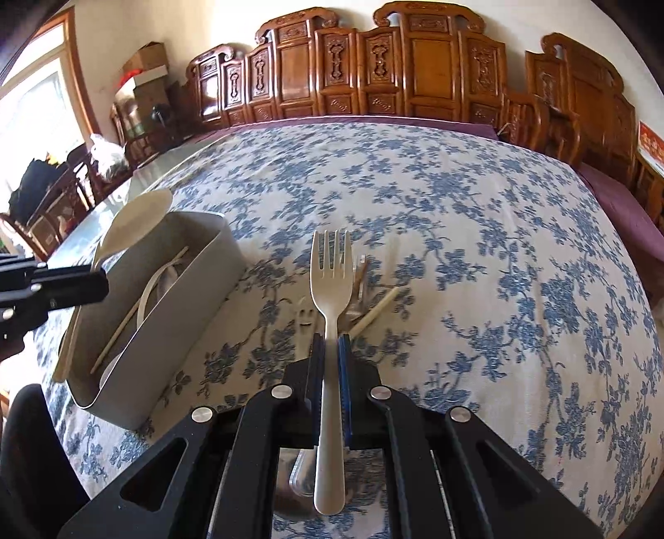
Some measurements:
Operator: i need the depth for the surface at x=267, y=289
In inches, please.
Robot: 8.6 in.
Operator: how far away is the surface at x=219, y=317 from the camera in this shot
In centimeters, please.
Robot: 20.4 cm.
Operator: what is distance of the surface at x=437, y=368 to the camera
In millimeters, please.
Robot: 152 mm.
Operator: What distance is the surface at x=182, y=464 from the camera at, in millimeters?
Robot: 44 mm.
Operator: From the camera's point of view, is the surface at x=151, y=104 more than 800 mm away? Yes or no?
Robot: Yes.
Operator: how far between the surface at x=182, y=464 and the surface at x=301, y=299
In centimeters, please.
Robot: 16.5 cm.
